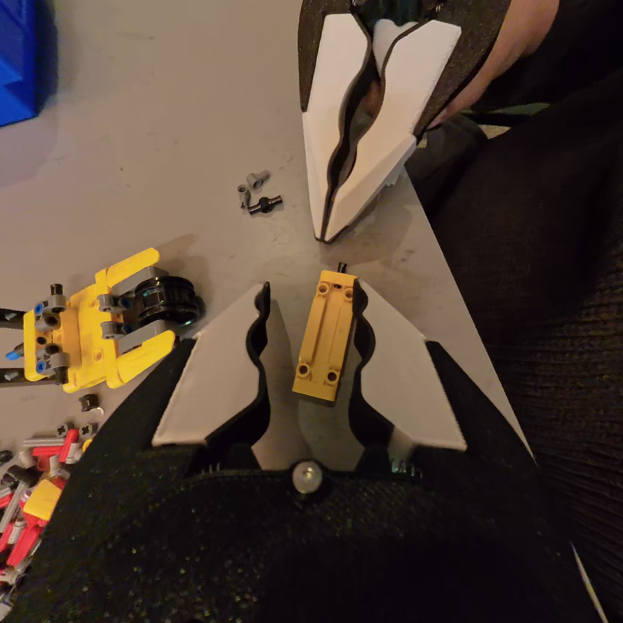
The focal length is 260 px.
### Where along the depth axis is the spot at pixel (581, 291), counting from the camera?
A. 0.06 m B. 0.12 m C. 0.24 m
B. 0.12 m

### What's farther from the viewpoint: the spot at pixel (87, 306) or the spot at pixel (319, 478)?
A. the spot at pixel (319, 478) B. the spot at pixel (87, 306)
B. the spot at pixel (87, 306)

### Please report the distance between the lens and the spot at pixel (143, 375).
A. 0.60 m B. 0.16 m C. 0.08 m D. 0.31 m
B. 0.16 m

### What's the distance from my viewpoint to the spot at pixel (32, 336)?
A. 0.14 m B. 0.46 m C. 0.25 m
A. 0.14 m

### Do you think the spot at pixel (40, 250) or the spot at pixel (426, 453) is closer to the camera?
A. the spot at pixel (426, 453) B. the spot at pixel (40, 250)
A. the spot at pixel (426, 453)

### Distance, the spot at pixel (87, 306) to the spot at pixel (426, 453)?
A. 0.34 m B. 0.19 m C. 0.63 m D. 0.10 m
B. 0.19 m

